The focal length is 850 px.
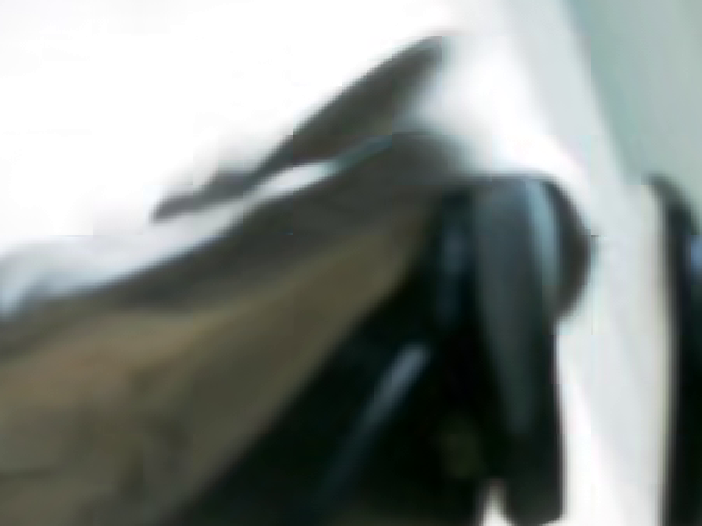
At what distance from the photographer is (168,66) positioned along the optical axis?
0.472 metres

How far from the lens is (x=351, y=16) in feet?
1.768

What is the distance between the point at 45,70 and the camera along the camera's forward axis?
44.1cm

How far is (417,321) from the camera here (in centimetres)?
9.3

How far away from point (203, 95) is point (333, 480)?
1.395 feet

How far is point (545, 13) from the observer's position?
24.99 inches

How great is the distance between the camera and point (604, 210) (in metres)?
0.636

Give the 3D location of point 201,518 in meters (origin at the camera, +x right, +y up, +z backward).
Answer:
(-0.011, -0.020, -0.071)

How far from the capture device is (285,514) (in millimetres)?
70

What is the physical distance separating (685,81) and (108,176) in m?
0.385

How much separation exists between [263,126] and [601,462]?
12.91 inches

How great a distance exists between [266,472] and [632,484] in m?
0.594

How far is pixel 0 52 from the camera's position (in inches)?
17.00

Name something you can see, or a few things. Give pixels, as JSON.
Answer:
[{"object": "shirt", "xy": [125, 358]}]

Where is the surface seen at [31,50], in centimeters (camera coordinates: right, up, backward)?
(-13.5, 9.4, -43.9)
